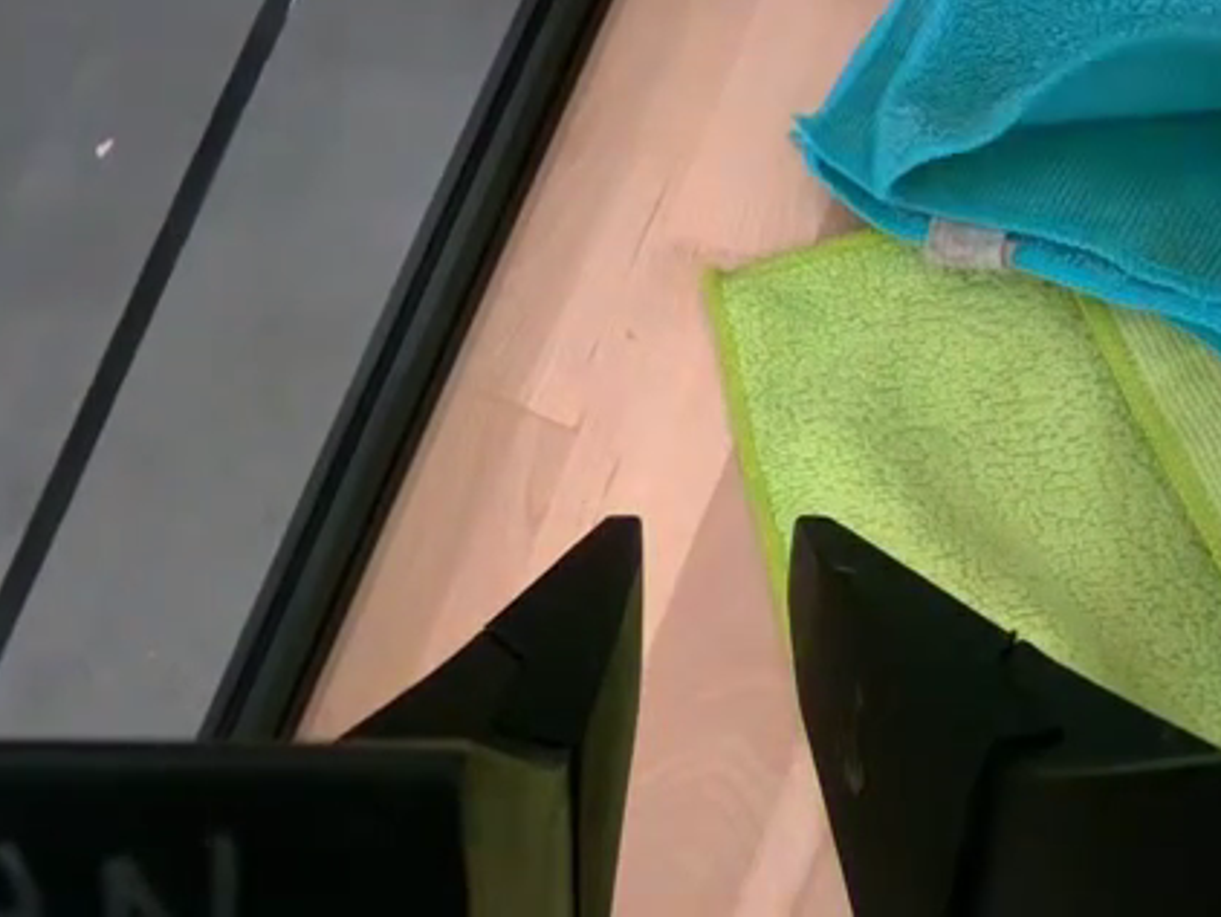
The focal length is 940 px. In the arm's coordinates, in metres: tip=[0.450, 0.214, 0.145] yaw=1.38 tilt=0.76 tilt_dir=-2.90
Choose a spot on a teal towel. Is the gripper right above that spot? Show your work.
Teal towel: at (1054, 111)
Where the gripper would land: (889, 652)
Gap right in the image ≈ 0.055 m
Gap up in the image ≈ 0.131 m
Image right, in the arm's axes = (cos(yaw), sin(yaw)) = (cos(1.38), sin(1.38)) = (0.190, 0.982)
Image up, in the arm's axes = (-sin(yaw), cos(yaw)) = (-0.982, 0.190)
Move = gap right × image right + gap up × image up = 0.055 × (0.190, 0.982) + 0.131 × (-0.982, 0.190) = (-0.118, 0.079) m
Goal = tip + move = (0.450, 0.214) + (-0.118, 0.079) = (0.332, 0.293) m
Distance to move = √((-0.118)² + 0.079²) = 0.142 m
Lined up (within 0.02 m)? 0.142 ≥ 0.02, so no
